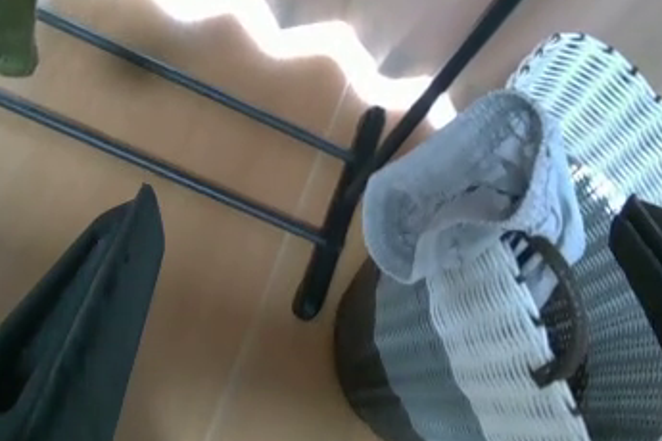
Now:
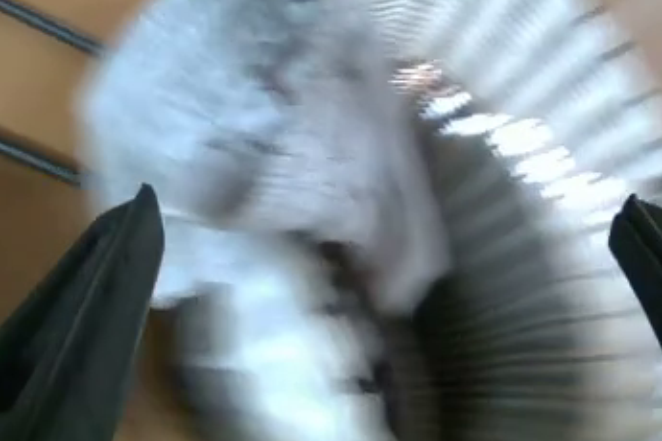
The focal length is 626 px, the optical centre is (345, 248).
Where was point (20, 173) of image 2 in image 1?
[229, 213]
